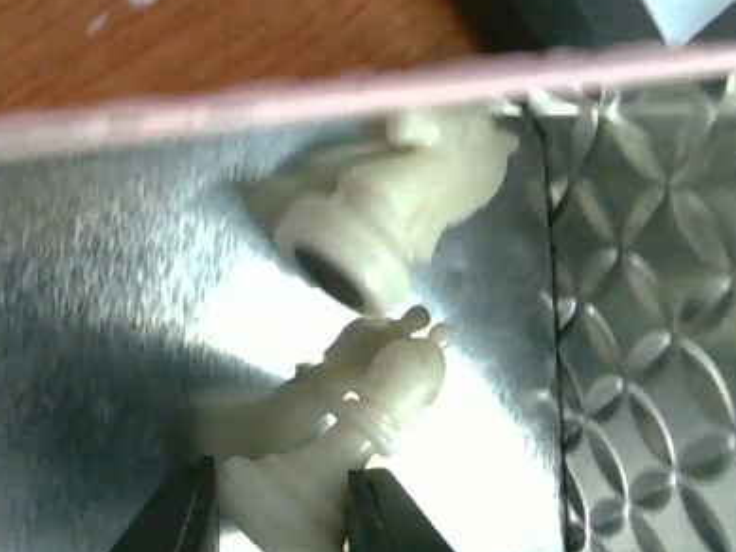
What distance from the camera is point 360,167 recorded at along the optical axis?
0.091m

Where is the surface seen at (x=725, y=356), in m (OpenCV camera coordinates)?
(0.037, 0.008, 0.082)

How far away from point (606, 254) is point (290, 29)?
50 mm

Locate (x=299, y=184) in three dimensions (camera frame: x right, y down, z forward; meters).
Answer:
(-0.009, -0.012, 0.095)

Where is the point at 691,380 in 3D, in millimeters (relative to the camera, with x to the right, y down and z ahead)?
(36, 12, 88)

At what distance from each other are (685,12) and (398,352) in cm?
5.5

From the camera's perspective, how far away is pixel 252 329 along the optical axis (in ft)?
0.319

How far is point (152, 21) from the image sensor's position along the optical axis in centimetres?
8.8

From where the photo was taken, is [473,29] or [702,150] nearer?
[702,150]

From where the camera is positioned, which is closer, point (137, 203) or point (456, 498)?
point (137, 203)

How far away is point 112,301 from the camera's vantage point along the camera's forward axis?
90mm

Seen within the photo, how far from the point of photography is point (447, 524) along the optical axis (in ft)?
0.374

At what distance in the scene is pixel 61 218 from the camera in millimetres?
86

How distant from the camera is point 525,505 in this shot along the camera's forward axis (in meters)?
0.118

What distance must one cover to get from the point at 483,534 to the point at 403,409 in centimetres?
3.4

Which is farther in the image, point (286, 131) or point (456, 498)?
point (456, 498)

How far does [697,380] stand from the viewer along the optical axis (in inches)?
3.43

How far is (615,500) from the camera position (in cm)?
10.7

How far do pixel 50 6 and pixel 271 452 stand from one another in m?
0.062
